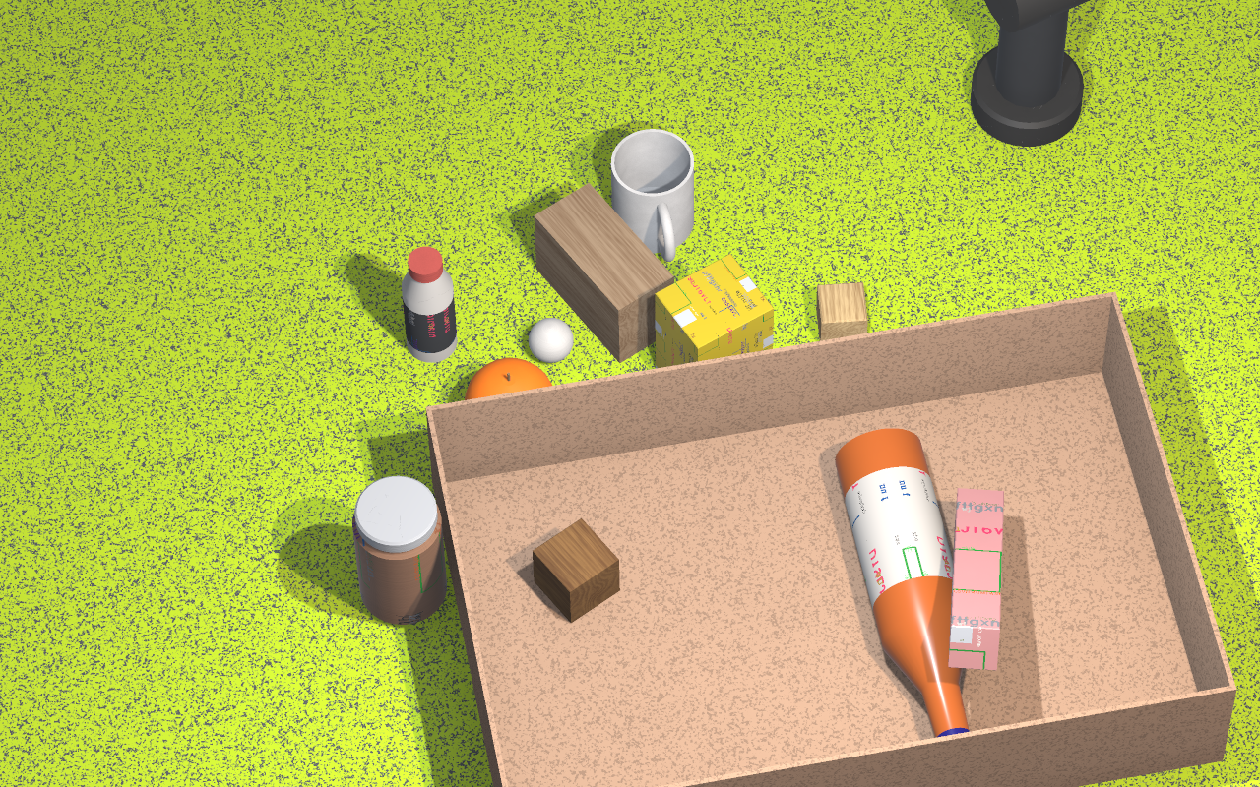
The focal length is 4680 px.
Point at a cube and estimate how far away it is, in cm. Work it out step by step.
Pixel: (841, 310)
Opposite edges: (838, 283), (844, 336)
Apparent span = sqrt((844 - 838)^2 + (336 - 283)^2) = 53 px
True span: about 4.7 cm
Distance from the camera = focal length * true span / apparent span = 4680 * 4.7 / 53 = 415.0 cm
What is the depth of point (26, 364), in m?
4.13
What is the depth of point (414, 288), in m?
4.05
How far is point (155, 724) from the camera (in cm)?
393.0
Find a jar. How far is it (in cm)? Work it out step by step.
Pixel: (400, 550)
Opposite edges: (356, 554), (443, 546)
Apparent span = sqrt((443 - 356)^2 + (554 - 546)^2) = 87 px
True span: about 7.3 cm
Distance from the camera = focal length * true span / apparent span = 4680 * 7.3 / 87 = 392.7 cm
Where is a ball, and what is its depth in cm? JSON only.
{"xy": [550, 339], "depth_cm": 409.6}
